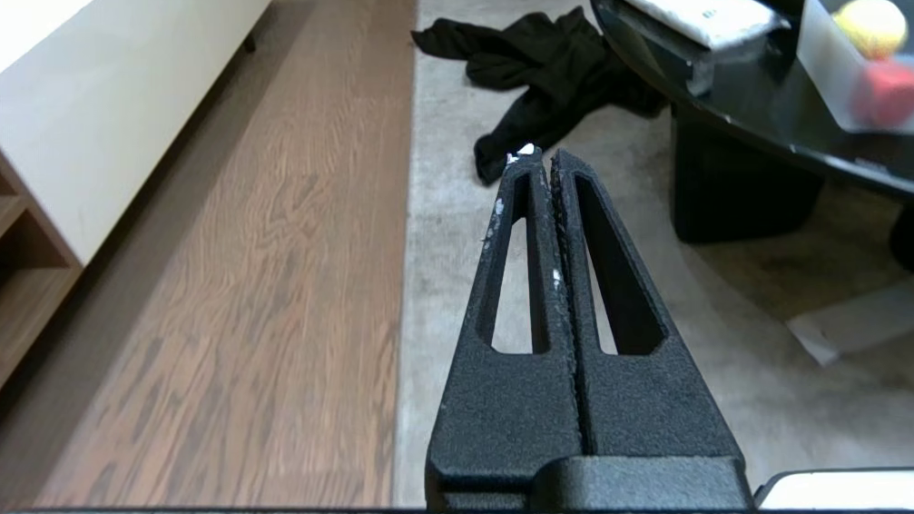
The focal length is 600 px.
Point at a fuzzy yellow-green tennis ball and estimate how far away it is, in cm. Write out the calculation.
Location: (869, 18)
Edge pixels: (854, 0), (895, 51)
Span in the image = √((895 - 854)² + (51 - 0)²) = 65 px
Actual span ≈ 6.0 cm
Depth = focal length · actual span / span in the image = 600 · 6.0 / 65 = 55.4 cm
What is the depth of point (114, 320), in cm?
95.4
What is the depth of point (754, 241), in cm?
101.9
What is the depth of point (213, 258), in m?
1.05
